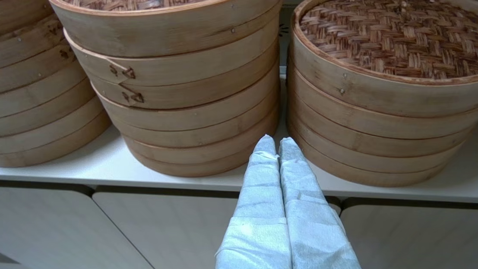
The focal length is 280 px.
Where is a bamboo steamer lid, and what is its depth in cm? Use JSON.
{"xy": [139, 28], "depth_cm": 25.8}
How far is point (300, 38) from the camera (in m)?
0.340
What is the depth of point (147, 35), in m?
0.263
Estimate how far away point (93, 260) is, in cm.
77.3
